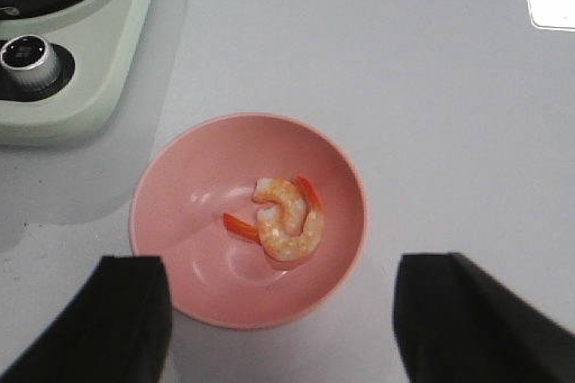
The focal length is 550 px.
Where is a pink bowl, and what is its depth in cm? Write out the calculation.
Pixel: (224, 282)
Edges: (185, 132), (317, 305)
Apparent size = sqrt((317 - 185)**2 + (305 - 132)**2) = 218 px
True size ~ 13.1 cm
Depth = focal length * true size / apparent size = 550 * 13.1 / 218 = 33.1 cm
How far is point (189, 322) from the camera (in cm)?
33.8
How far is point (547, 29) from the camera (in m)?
0.464
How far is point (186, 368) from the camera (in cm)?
32.3
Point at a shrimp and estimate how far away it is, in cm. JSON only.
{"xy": [284, 246], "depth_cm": 34.5}
